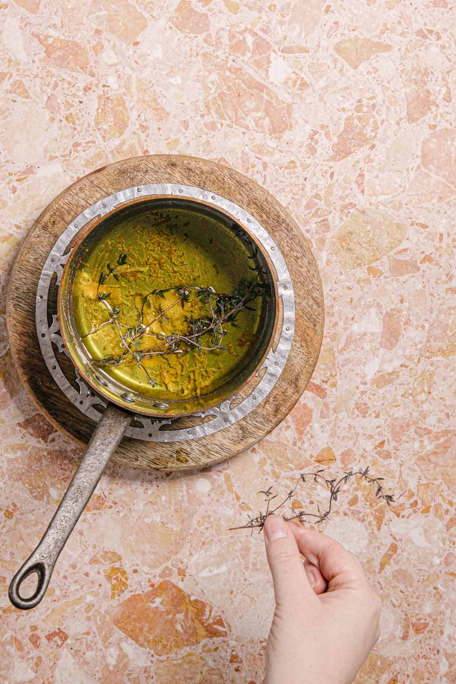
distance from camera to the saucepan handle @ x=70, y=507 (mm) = 487
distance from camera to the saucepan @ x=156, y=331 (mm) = 569
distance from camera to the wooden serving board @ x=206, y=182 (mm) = 568
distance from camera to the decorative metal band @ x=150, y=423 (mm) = 566
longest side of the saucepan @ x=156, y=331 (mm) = 327
